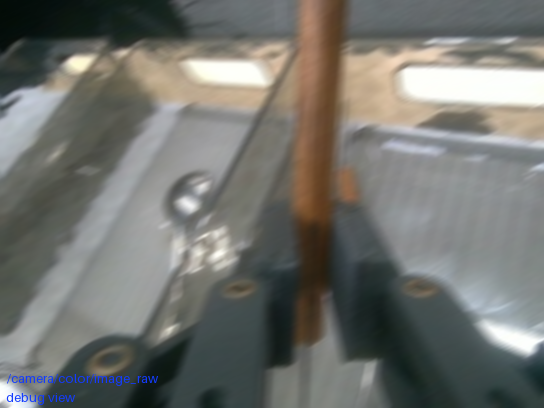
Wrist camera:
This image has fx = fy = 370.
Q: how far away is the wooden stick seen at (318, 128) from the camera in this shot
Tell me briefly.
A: Looks like 8.2 centimeters.
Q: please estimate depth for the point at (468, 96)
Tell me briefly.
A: 21.6 centimeters or so.
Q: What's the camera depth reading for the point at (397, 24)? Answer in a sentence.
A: I'd estimate 125.0 centimeters.
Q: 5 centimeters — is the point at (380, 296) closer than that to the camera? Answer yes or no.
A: No.
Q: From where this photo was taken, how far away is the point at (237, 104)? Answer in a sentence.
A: I'd say 33.0 centimeters.
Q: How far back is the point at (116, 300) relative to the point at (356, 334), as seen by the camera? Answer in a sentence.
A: Depth difference is 20.5 centimeters.
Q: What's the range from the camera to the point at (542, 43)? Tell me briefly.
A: Roughly 17.3 centimeters.
